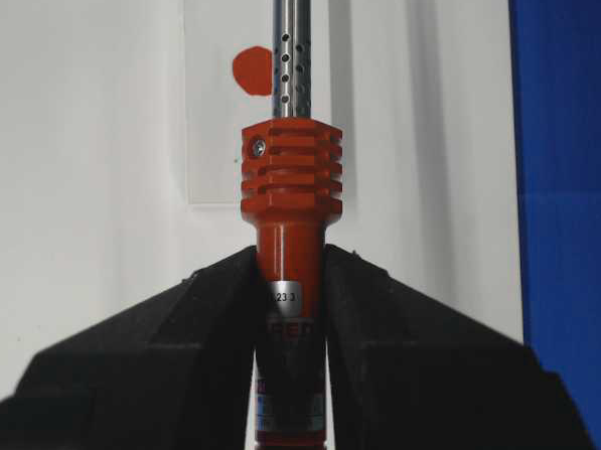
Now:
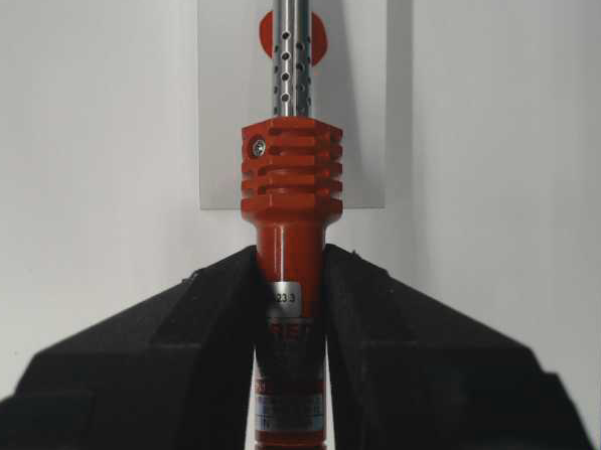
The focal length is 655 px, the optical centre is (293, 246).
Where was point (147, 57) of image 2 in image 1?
[146, 92]
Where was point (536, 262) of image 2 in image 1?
[460, 251]
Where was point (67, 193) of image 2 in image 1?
[83, 198]
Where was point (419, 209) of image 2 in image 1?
[364, 209]
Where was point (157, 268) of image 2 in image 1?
[154, 257]
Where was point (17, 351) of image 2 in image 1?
[40, 325]
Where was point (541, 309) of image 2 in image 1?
[466, 290]
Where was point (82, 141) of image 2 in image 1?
[95, 157]
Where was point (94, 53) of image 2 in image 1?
[105, 90]
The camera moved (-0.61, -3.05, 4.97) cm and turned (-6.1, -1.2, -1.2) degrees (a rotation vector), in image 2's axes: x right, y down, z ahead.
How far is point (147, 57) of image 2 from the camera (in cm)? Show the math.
Match in image 1: (146, 92)
Lens distortion: small
With the camera's turn undone = (146, 92) rotated by (6.1, 1.2, 1.2) degrees = (160, 14)
Parallax in y = 14 - 57 = -43 px
Pixels from centre = 14 - 246 = -232 px
Depth = (focal length * move down - pixels from centre * move ahead) / parallax = (655 * (-3.05) - (-232) * 4.97) / (-43) = (-1997.75 - (-1153.04)) / (-43) = -844.71 / (-43) = 19.6 cm
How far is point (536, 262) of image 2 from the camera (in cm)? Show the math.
Match in image 1: (460, 251)
Lens distortion: small
With the camera's turn undone = (460, 251) rotated by (6.1, 1.2, 1.2) degrees = (476, 185)
Parallax in y = 185 - 262 = -77 px
Pixels from centre = 185 - 246 = -61 px
Depth = (focal length * move down - pixels from centre * move ahead) / parallax = (655 * (-3.05) - (-61) * 4.97) / (-77) = (-1997.75 - (-303.17)) / (-77) = -1694.58 / (-77) = 22.0 cm
